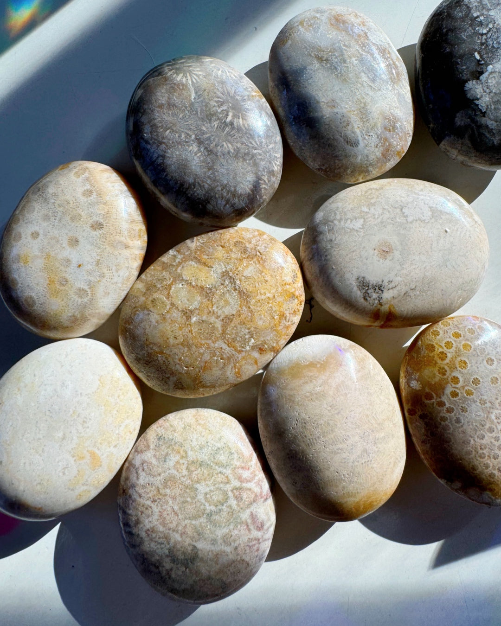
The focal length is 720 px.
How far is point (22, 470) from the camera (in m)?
0.224
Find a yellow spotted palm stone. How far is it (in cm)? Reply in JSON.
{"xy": [211, 312], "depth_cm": 22.4}
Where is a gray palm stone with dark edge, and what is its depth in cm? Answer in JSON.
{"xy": [395, 253], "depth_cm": 22.5}
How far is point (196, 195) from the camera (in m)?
0.227
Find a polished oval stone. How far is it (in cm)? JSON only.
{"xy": [195, 506], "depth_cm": 22.7}
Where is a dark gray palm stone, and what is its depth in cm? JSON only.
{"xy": [341, 94], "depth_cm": 22.8}
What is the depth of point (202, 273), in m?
0.227
